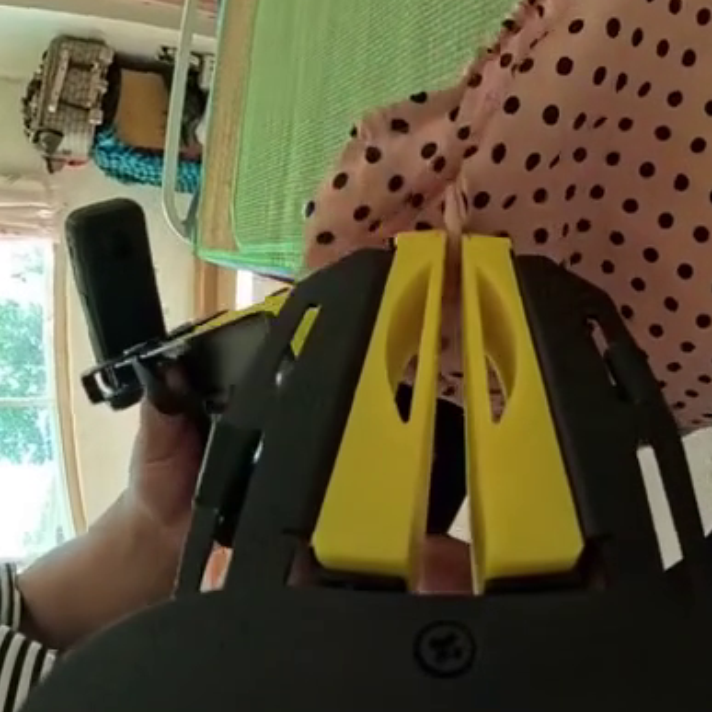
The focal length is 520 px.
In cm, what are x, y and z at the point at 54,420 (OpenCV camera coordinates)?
(-155.7, 38.3, 248.4)

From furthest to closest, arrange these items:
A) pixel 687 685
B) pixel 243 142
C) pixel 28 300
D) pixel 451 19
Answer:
pixel 28 300 → pixel 243 142 → pixel 451 19 → pixel 687 685

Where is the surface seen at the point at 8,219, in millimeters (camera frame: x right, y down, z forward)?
(-1635, -538, 2076)

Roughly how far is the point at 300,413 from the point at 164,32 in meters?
1.996

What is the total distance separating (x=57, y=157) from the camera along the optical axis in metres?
1.739

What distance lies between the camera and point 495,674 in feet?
0.158

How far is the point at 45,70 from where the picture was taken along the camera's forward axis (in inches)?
61.49

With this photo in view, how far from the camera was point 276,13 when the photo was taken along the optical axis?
60.4 cm

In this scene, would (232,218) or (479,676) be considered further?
(232,218)

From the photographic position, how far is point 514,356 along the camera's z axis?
8.7 cm

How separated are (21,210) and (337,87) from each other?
2278 mm

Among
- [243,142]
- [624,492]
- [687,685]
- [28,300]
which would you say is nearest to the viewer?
[687,685]

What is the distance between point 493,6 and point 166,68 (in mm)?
2031

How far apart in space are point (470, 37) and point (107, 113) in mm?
1947

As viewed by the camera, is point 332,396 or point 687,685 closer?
point 687,685

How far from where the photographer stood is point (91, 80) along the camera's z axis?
1.606m

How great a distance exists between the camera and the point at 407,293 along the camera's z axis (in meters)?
0.100

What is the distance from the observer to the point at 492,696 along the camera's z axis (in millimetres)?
47

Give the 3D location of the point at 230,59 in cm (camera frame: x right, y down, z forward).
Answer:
(-24.0, -51.0, 81.0)

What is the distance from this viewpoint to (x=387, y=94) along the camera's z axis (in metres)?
0.370

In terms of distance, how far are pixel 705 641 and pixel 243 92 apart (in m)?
0.841

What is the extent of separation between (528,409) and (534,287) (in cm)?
2.9
